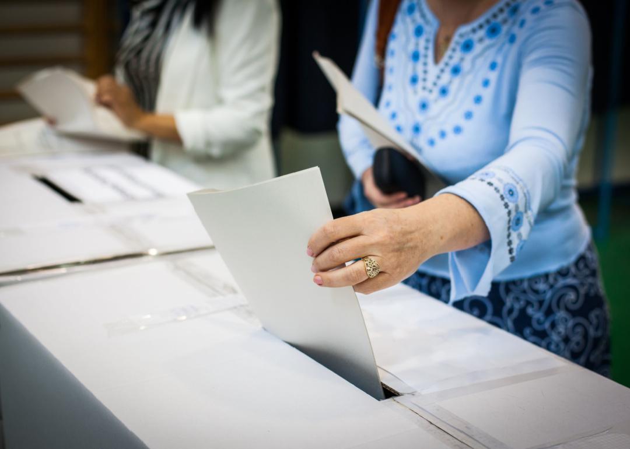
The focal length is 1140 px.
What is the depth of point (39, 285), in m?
1.526
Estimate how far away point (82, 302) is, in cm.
147.1
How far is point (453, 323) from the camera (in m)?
1.427
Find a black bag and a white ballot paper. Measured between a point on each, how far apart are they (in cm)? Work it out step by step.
Black bag: at (398, 173), depth ≈ 165.1 cm
White ballot paper: at (286, 273), depth ≈ 127.6 cm
Offset across the image ≈ 20.0 cm
Depth offset = 165.1 - 127.6 = 37.5 cm
Total distance = sqrt(offset across the image^2 + depth offset^2) = sqrt(20.0^2 + 37.5^2) = 42.5 cm
